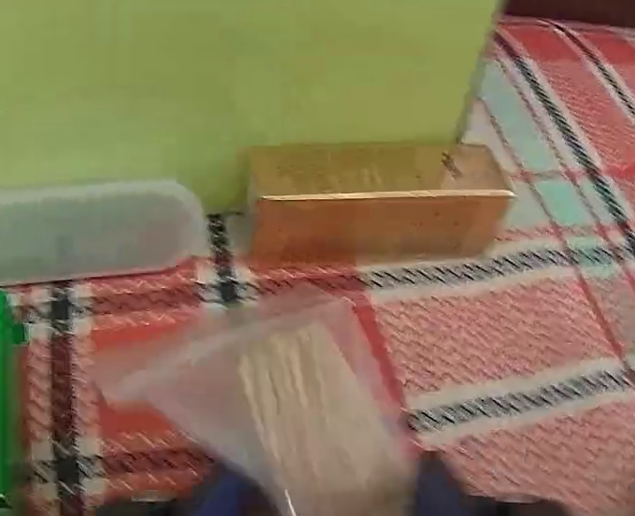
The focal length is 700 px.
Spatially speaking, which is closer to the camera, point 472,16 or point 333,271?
point 472,16

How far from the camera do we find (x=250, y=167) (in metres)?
0.20

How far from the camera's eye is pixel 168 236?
0.656 ft

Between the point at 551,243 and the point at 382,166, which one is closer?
the point at 382,166

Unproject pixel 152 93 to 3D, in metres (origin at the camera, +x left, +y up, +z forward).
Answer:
(0.045, 0.045, 0.182)

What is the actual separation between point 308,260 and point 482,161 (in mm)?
65

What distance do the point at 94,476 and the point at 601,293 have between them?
174 mm

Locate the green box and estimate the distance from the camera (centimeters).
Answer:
(80, 70), 17.0 centimeters

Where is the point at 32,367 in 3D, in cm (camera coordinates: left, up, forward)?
(7.8, -2.9, 17.6)

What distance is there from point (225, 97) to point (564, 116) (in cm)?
17.4

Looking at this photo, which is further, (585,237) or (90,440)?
(585,237)

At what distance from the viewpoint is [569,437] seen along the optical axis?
186 millimetres

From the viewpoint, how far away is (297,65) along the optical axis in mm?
187

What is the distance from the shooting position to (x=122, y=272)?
7.88 inches

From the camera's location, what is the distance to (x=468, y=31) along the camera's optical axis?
192 millimetres

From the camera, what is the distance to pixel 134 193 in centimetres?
19.1

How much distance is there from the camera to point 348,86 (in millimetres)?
197

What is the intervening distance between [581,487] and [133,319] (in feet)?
0.44
